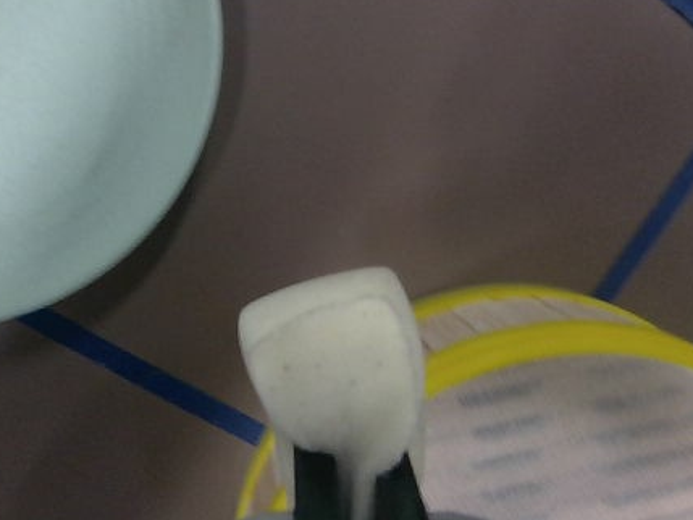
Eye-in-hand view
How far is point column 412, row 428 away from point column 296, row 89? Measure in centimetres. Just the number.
16.4

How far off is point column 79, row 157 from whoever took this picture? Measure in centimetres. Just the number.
26.6

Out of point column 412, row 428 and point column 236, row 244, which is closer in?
point column 412, row 428

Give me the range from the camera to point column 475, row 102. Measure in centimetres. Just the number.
29.3

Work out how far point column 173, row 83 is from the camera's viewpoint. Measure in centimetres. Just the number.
25.6

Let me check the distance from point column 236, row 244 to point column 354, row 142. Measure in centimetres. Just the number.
6.0

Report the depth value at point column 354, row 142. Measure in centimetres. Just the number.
28.7

